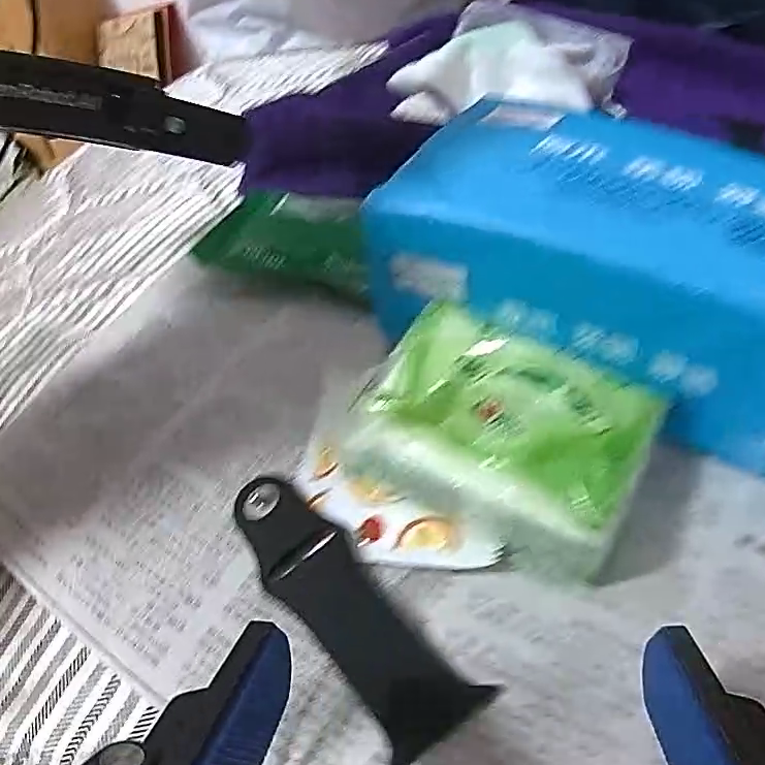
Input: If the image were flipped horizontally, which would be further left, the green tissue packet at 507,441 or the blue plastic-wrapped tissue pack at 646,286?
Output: the blue plastic-wrapped tissue pack
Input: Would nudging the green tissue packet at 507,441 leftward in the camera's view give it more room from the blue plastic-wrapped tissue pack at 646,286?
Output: yes
